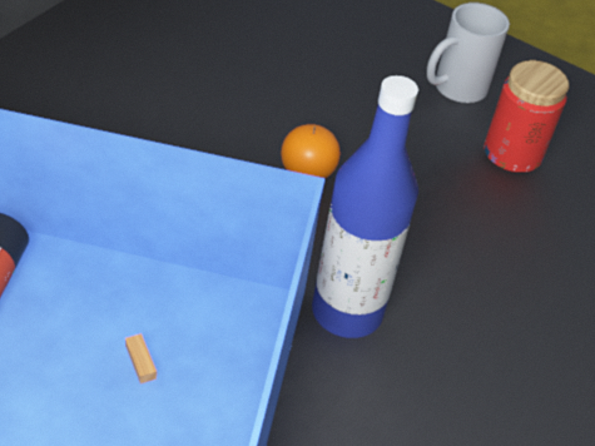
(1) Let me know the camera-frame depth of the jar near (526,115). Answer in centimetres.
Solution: 115.9
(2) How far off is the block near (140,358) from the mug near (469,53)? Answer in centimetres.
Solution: 57.8
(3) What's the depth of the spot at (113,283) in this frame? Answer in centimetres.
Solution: 104.2
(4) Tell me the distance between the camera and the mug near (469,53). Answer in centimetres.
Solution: 125.4
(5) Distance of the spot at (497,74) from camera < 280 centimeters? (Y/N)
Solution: Y
